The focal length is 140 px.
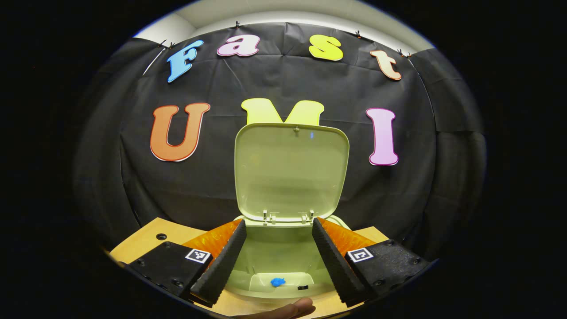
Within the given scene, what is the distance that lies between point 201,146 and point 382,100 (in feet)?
2.876

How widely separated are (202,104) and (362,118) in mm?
718

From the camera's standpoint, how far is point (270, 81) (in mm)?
520

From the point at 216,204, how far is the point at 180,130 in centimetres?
38.0

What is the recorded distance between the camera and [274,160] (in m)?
0.211

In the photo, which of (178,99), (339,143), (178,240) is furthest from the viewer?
(178,99)

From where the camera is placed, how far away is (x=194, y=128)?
1.575ft

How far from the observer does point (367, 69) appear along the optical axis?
50.6 cm

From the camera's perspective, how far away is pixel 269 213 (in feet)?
0.756

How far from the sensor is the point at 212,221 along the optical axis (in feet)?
1.668

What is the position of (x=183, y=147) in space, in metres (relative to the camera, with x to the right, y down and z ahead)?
(-0.397, -0.069, 0.473)

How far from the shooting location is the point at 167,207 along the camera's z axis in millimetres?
466

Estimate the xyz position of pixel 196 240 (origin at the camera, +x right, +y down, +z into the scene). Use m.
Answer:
(-0.070, 0.073, 0.085)

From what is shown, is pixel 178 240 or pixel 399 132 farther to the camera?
pixel 399 132

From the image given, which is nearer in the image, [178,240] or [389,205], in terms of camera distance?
[178,240]

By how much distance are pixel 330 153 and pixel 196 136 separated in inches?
19.93

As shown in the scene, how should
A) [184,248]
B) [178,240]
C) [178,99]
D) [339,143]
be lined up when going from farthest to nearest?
[178,99] → [178,240] → [339,143] → [184,248]

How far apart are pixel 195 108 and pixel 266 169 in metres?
0.505

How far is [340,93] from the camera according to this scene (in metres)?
0.570

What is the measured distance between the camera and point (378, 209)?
0.540 meters

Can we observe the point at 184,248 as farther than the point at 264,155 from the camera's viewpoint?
No

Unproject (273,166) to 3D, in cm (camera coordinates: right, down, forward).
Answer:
(-1.2, 0.7, 21.3)

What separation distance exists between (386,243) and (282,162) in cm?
17.8
